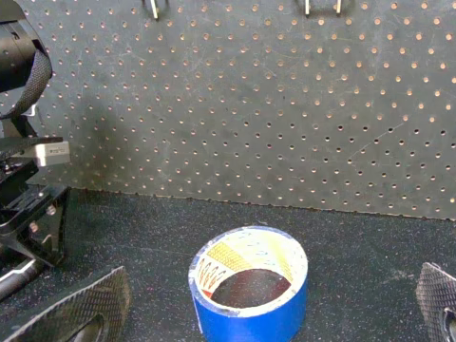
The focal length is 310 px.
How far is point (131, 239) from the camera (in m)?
0.339
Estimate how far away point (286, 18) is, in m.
0.294
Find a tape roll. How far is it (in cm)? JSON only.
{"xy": [249, 265], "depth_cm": 28.5}
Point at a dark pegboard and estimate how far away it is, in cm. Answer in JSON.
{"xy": [390, 108], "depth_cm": 31.2}
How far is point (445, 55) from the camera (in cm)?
28.3
